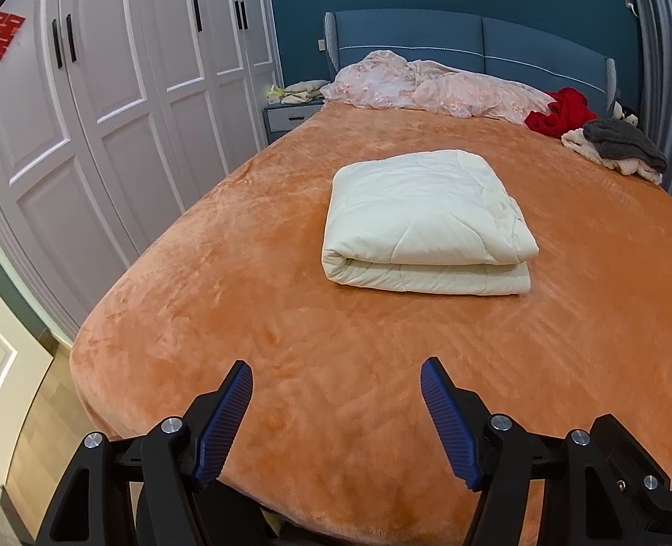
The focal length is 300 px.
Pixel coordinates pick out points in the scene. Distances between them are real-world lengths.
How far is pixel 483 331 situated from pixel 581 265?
25.6 centimetres

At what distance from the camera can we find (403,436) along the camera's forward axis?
223 mm

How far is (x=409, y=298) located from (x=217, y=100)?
61.43 inches

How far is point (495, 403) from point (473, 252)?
0.518 ft

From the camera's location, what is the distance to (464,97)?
111.3 cm

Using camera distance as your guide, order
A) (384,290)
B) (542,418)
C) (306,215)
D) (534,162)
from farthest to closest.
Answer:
(534,162), (306,215), (384,290), (542,418)

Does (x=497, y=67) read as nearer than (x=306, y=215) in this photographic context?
No

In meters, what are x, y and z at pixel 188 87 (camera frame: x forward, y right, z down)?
(1.088, -0.704, -0.902)

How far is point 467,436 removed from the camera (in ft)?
0.220

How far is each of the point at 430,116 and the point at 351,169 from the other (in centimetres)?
85.0

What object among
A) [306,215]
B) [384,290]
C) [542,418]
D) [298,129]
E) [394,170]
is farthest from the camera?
[298,129]

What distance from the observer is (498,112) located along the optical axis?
3.564ft

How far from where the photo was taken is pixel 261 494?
196 mm

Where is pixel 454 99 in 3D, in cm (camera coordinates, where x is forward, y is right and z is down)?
(112.5, 54.4, -81.7)

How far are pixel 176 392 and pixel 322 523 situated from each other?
0.650 feet

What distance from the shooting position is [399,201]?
0.337 metres

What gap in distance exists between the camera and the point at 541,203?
504 millimetres

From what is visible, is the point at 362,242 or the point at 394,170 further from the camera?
the point at 394,170

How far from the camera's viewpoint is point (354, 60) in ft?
4.821

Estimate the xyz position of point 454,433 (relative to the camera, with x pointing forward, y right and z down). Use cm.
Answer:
(7.5, 3.6, 4.9)

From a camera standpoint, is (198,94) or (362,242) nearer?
(362,242)

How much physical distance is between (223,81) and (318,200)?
1350 millimetres

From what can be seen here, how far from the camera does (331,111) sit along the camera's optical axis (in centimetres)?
122.8
